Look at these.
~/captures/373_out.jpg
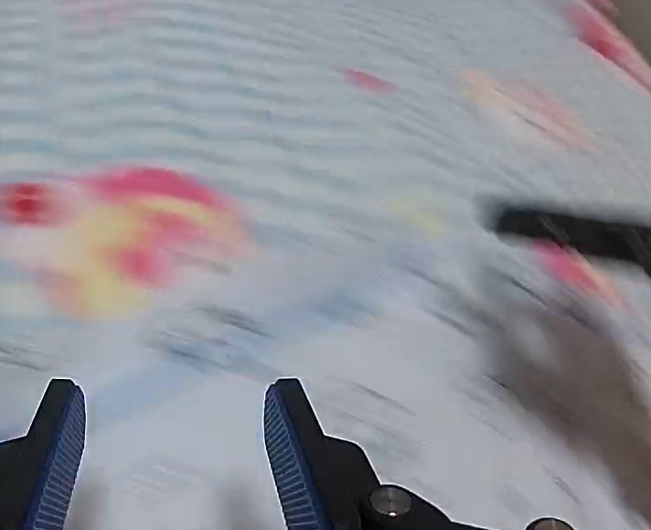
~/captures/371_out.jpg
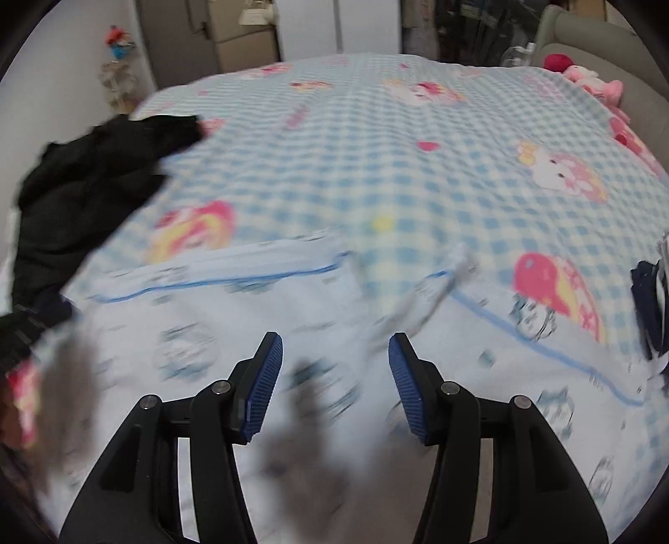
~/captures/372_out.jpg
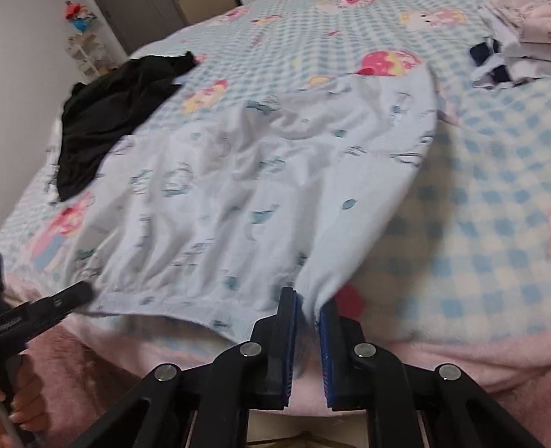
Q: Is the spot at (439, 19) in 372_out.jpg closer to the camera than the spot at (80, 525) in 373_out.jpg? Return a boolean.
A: False
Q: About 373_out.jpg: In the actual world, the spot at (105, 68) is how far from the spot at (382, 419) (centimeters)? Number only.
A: 27.0
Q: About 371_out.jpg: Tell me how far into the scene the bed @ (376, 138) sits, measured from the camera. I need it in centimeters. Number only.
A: 30.6
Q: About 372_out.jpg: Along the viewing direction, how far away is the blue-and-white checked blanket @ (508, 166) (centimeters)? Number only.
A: 17.4
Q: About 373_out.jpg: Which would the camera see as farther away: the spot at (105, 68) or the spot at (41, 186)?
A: spot at (105, 68)
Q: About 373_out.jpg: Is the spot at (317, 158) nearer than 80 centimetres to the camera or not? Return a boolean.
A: True
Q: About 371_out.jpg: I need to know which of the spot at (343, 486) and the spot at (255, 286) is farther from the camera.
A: spot at (255, 286)
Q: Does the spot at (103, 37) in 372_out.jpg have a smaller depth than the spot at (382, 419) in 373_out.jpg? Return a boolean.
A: False
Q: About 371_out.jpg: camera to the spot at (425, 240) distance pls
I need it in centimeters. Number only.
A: 18.8
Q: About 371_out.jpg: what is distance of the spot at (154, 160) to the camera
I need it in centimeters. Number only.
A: 26.1
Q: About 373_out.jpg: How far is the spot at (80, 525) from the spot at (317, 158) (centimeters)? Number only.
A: 25.6
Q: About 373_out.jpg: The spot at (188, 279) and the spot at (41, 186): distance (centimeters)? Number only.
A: 8.4
